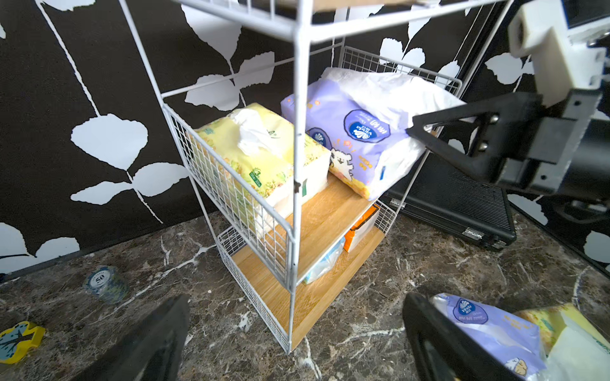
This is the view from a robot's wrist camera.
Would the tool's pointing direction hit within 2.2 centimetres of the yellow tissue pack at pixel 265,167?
no

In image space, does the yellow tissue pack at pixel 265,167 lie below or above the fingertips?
above

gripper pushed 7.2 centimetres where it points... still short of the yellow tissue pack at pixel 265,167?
yes

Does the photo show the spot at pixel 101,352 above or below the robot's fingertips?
below

